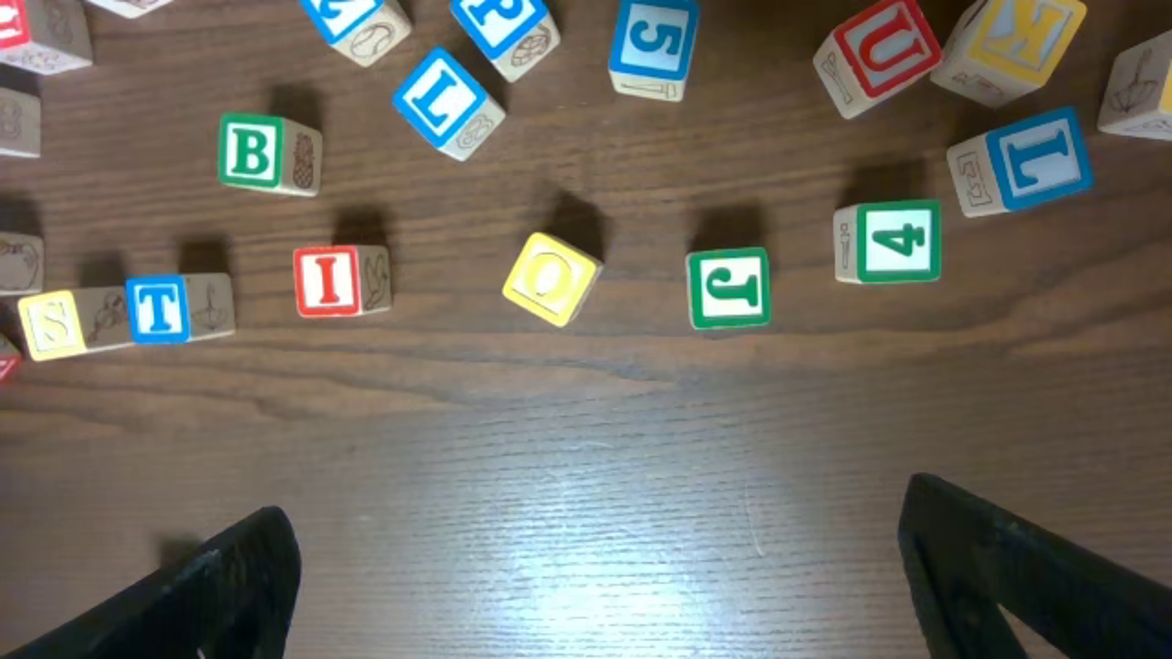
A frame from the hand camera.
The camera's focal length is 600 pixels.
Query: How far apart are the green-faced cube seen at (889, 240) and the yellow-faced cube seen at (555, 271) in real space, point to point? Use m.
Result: ~0.127 meters
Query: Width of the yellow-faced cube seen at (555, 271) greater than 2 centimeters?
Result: yes
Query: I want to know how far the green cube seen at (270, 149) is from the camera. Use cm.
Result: ~25.0 centimeters
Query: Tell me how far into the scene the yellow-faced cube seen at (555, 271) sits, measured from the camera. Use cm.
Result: ~23.9 centimeters
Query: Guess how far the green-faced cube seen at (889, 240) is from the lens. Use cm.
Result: ~22.1 centimeters
